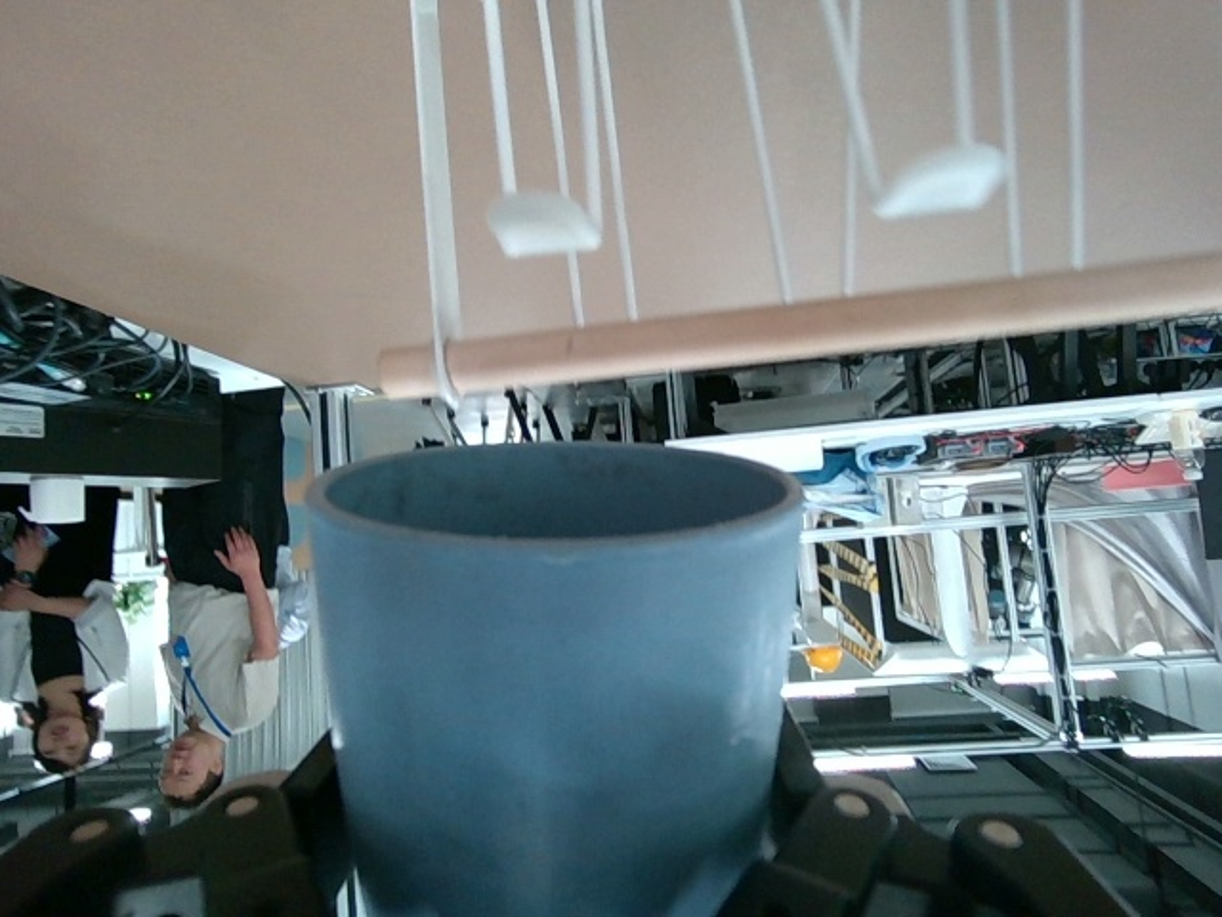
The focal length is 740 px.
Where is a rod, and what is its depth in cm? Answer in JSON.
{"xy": [802, 331], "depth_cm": 18.1}
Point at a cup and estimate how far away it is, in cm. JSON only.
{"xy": [554, 652], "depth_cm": 8.1}
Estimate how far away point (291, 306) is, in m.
0.626
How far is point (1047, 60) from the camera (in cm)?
37.1
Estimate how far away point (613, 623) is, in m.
0.082
